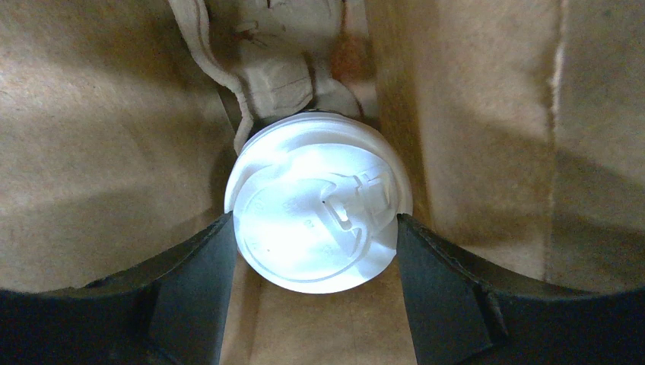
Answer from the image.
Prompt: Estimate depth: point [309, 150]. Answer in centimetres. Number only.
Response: 13.2

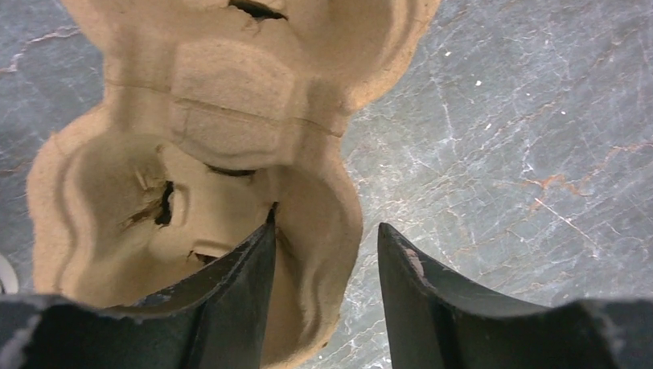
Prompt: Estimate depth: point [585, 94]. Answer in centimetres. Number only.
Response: 21.1

